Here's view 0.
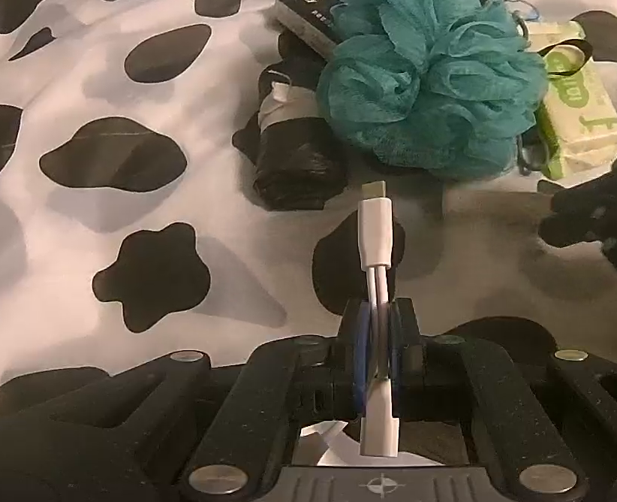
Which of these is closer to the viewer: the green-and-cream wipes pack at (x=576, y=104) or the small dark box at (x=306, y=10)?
the green-and-cream wipes pack
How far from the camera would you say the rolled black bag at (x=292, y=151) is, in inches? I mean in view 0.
11.3 inches
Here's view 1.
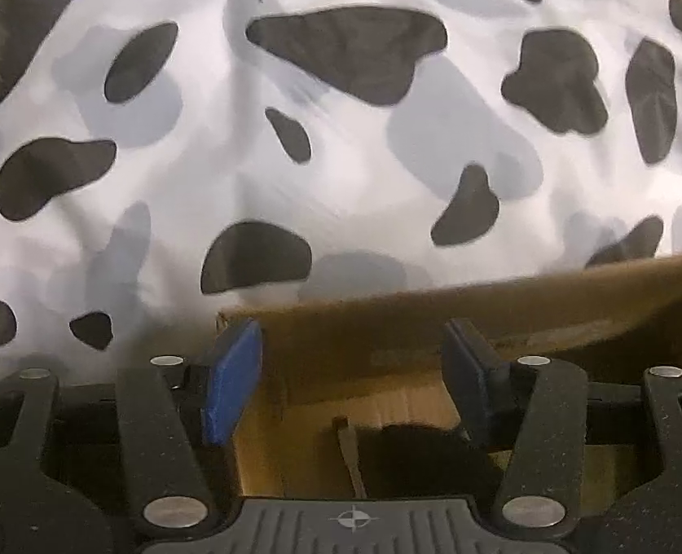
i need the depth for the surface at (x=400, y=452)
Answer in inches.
13.8 inches
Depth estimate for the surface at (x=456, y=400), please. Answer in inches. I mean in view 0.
3.8 inches
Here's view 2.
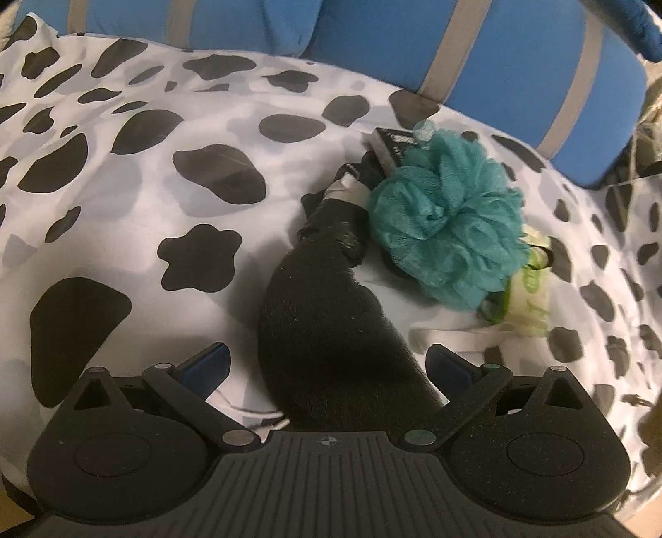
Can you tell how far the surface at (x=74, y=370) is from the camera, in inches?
5.2 inches
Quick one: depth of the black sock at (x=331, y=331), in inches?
5.8 inches
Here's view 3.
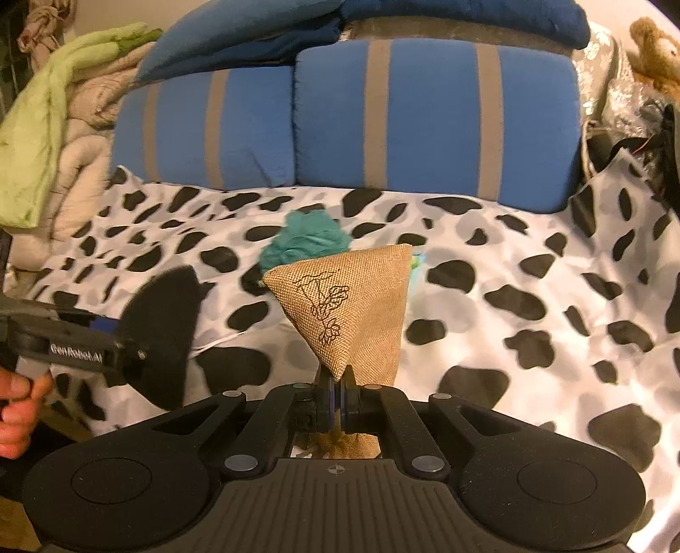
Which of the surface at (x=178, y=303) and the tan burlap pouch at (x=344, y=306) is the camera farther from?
the surface at (x=178, y=303)
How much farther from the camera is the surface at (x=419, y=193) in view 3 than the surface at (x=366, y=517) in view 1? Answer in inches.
20.3 inches
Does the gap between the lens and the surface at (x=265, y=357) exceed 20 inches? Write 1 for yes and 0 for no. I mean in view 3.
0
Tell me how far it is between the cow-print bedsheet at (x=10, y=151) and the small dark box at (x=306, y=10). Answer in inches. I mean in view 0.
8.6 inches
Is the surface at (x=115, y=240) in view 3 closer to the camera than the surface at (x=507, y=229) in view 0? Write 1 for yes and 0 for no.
0
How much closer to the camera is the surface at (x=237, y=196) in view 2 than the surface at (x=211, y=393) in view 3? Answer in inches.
3.6 inches
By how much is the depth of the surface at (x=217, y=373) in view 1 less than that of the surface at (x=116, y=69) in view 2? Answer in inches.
7.0 inches
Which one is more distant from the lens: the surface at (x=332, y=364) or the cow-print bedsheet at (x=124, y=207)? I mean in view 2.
the cow-print bedsheet at (x=124, y=207)
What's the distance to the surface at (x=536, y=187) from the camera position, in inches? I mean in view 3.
19.1 inches
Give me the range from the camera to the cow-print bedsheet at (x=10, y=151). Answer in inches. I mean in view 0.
11.7 inches
